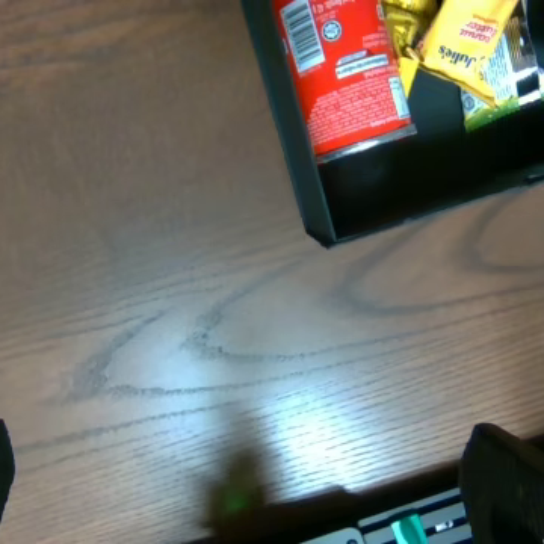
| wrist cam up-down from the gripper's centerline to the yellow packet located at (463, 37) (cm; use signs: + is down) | -7.1 |
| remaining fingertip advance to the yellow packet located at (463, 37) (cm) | 24.5 |
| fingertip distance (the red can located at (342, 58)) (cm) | 23.9 |
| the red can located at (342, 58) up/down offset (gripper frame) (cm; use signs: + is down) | -6.0 |
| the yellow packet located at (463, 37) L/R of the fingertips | right |
